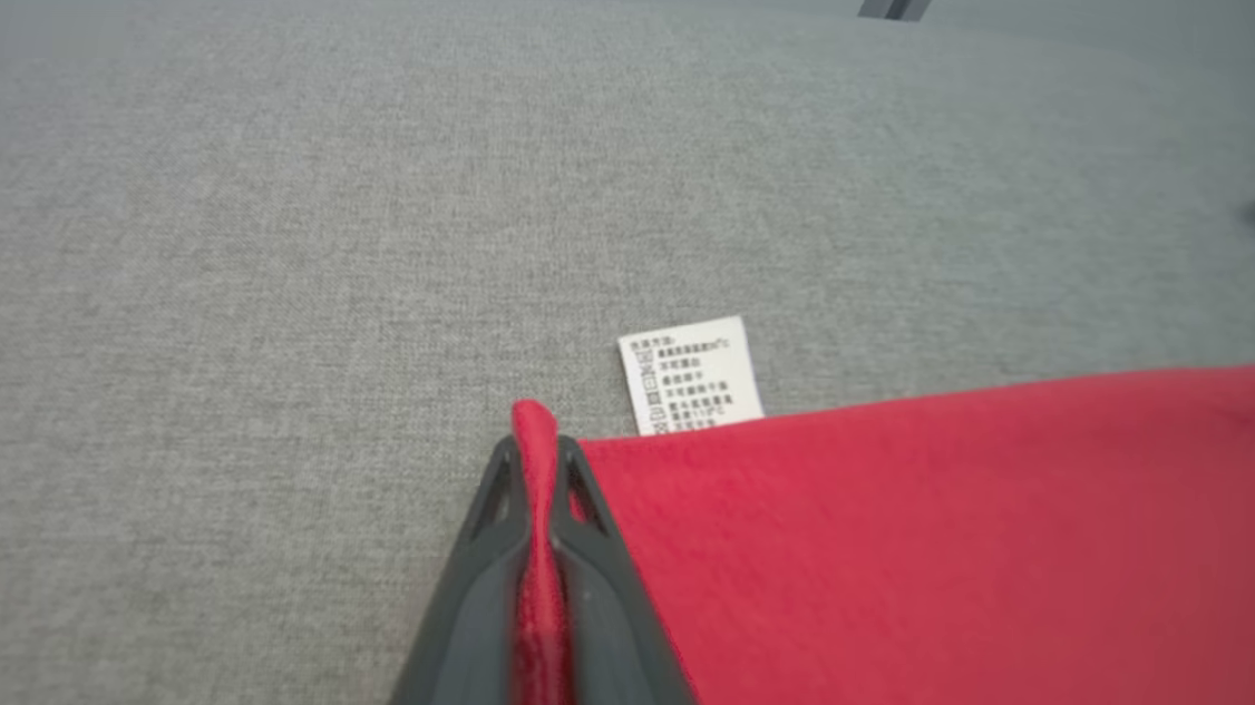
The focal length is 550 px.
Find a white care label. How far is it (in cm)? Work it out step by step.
Position in the image: (690, 379)
Edges: (627, 388), (751, 365)
Size in the image = sqrt((751 - 627)^2 + (388 - 365)^2) = 126 px
Physical size ≈ 2.7 cm
Depth = focal length * physical size / size in the image = 550 * 2.7 / 126 = 11.8 cm
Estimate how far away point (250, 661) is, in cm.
8.7
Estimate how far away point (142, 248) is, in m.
0.130
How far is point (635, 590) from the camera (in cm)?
7.1
